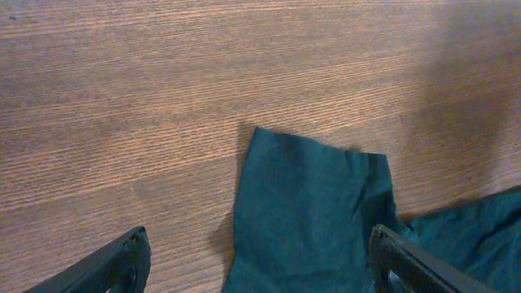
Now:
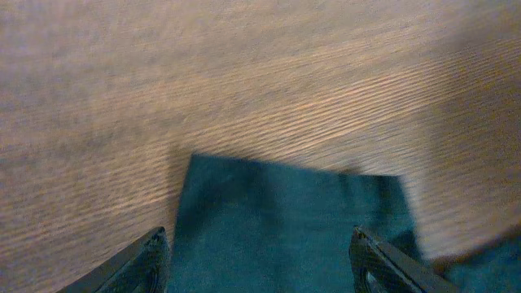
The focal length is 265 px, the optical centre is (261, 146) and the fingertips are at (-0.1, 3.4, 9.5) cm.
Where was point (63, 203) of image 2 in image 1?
[175, 150]
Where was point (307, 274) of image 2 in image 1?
[320, 210]
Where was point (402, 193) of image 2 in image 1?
[386, 167]
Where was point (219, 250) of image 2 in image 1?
[267, 190]
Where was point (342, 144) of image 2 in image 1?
[349, 132]
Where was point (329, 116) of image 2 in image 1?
[341, 112]
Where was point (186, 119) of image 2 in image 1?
[249, 105]
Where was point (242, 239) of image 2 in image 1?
[281, 184]
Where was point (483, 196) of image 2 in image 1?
[440, 177]
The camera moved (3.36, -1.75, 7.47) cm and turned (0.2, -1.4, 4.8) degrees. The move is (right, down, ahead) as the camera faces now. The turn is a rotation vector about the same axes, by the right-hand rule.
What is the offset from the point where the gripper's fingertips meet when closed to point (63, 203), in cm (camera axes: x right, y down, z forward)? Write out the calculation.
Match in image 1: (175, 150)
Lens distortion: small
Corrected for the turn = (175, 150) rotated by (-0.2, 1.4, -4.8) degrees = (183, 158)
Disparity in x = 183 - 63 = 120 px
Pixels from centre = 183 - 261 = -78 px
Depth = (focal length * move right - pixels from centre * move ahead) / disparity = (265 * 3.36 - (-78) * 7.47) / 120 = (890.4 - (-582.66)) / 120 = 1473.06 / 120 = 12.3 cm
Right of the camera = (x - centre x) * depth / focal length = (63 - 261) * 12.3 / 265 = -9.2 cm
Down from the camera = (y - centre y) * depth / focal length = (203 - 146) * 12.3 / 265 = 2.6 cm
From the fingertips = (right, down, depth) - fingertips = (-9.2, 2.6, 12.3) - (-0.1, 3.4, 9.5) = (-9.1, -0.8, 2.8) cm
Between the fingers? no
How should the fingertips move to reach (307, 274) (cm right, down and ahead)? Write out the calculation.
Match in image 1: (320, 210)
Lens distortion: small
Corrected for the turn = (320, 210) rotated by (-0.2, 1.4, -4.8) degrees = (332, 206)
Disparity in y = 206 - 274 = -68 px
Pixels from centre = 206 - 146 = 60 px
Depth = (focal length * move down - pixels from centre * move ahead) / disparity = (265 * (-1.75) - 60 * 7.47) / (-68) = (-463.75 - 448.2) / (-68) = -911.95 / (-68) = 13.4 cm
Right of the camera = (x - centre x) * depth / focal length = (307 - 261) * 13.4 / 265 = 2.3 cm
Down from the camera = (y - centre y) * depth / focal length = (274 - 146) * 13.4 / 265 = 6.5 cm
From the fingertips = (right, down, depth) - fingertips = (2.3, 6.5, 13.4) - (-0.1, 3.4, 9.5) = (2.4, 3.1, 3.9) cm
Between the fingers? no
